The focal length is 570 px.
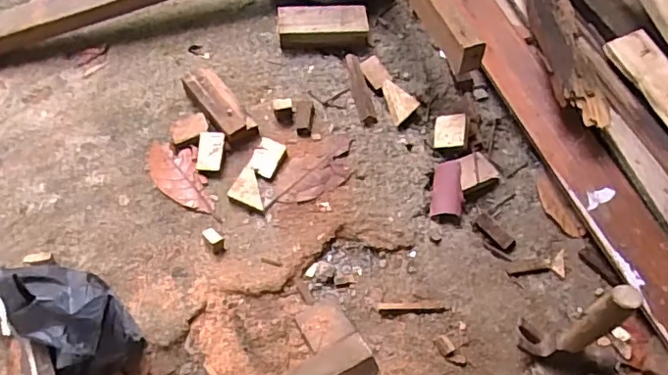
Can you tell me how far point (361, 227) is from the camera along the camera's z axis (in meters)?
0.843

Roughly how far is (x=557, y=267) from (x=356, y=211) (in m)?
0.293

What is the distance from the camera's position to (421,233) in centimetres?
83.2

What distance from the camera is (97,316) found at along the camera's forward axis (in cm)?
67.7

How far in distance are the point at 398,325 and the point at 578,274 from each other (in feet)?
0.858

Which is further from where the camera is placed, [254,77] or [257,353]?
[254,77]

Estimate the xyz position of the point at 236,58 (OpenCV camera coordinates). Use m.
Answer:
(-0.170, -0.226, 0.996)

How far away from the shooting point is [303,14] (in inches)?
38.74

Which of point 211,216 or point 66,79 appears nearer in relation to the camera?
point 211,216

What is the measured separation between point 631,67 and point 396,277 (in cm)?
48.5

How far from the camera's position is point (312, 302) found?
80.9 centimetres

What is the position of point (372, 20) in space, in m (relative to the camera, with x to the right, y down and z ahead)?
(0.070, -0.306, 1.041)

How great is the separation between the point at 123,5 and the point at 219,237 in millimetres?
515

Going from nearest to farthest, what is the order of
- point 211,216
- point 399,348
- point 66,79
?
point 399,348, point 211,216, point 66,79

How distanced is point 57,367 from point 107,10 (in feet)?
2.107

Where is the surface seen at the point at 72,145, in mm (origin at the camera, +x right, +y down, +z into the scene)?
(-415, -67, 901)

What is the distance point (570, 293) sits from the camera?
0.791 meters

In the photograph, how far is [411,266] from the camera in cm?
81.5

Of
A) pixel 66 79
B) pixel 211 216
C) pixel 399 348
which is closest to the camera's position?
pixel 399 348

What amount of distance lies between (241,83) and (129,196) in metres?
0.266

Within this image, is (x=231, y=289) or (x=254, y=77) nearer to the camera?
(x=231, y=289)

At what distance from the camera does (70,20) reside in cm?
100.1

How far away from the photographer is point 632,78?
0.872 m
